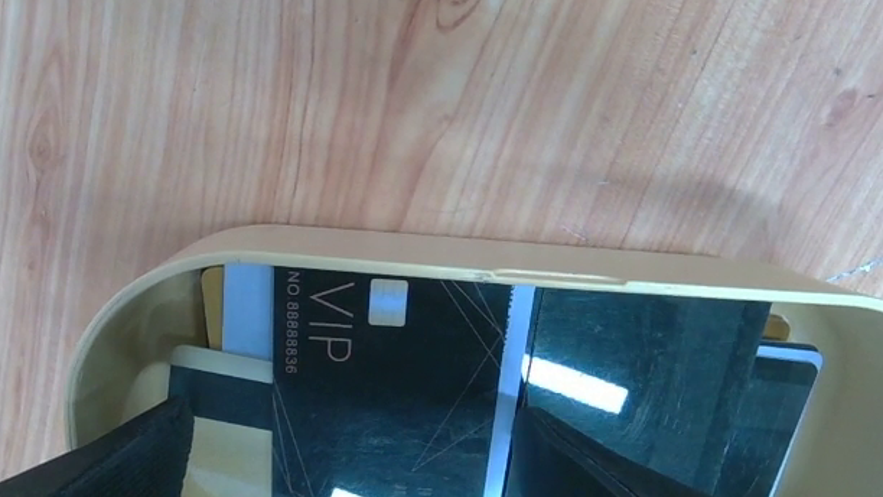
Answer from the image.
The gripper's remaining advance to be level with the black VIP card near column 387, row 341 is 0.010 m.
